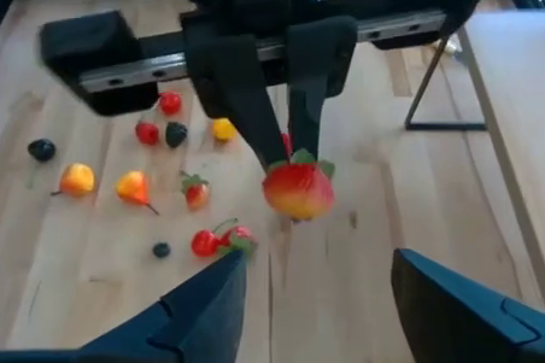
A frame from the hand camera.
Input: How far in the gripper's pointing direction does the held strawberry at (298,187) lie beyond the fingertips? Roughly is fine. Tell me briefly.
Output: Looks like 4 cm.
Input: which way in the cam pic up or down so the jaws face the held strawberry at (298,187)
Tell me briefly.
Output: Camera frame says up.
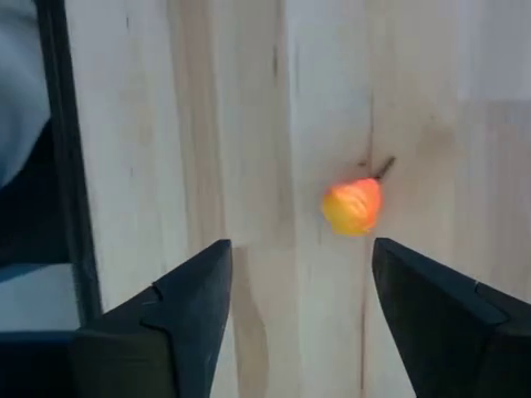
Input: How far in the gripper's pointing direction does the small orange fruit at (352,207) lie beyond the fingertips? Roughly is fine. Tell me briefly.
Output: Looks like 7 cm.
